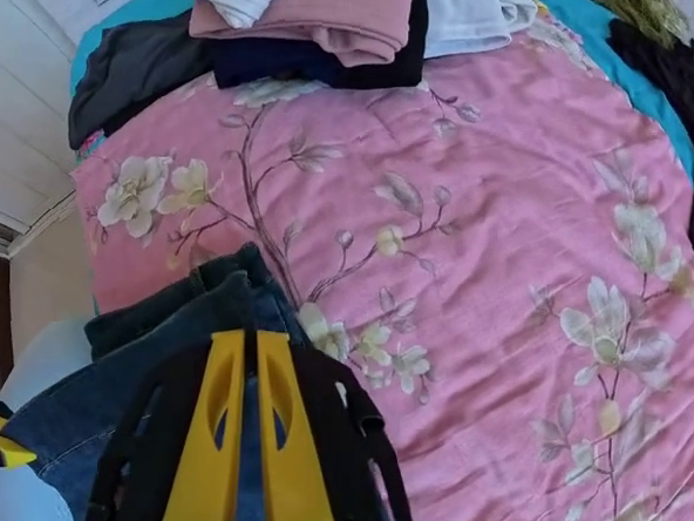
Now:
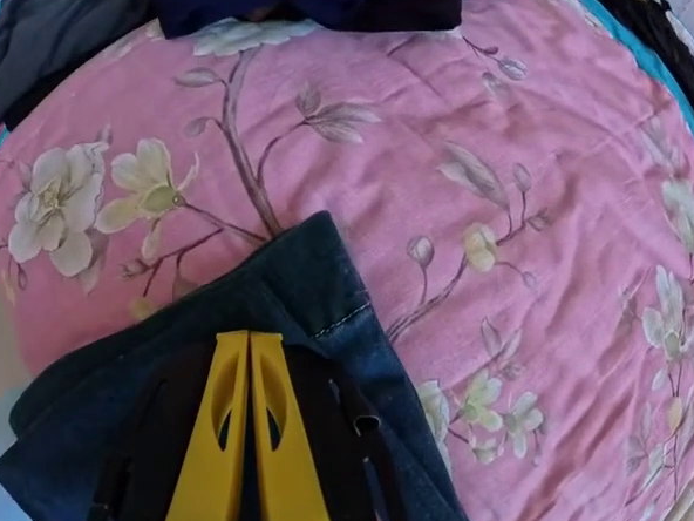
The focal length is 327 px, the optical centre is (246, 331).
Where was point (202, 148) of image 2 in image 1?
[226, 169]
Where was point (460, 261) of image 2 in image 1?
[371, 247]
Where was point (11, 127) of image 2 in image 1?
[107, 134]
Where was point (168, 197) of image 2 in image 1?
[201, 196]
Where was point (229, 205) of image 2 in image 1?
[234, 204]
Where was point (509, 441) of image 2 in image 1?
[396, 377]
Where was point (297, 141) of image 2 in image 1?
[282, 170]
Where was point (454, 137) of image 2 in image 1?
[393, 168]
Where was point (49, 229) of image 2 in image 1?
[128, 207]
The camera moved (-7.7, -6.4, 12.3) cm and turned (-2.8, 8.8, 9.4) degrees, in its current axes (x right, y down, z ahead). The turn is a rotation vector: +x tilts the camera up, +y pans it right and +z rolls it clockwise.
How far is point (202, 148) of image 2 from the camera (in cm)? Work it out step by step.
Match in image 1: (226, 169)
Lens distortion: too large to triangulate
Depth by eye ≈ 21.8 cm
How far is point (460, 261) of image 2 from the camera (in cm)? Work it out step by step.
Match in image 1: (371, 247)
Lens distortion: too large to triangulate
Depth by eye ≈ 17.8 cm
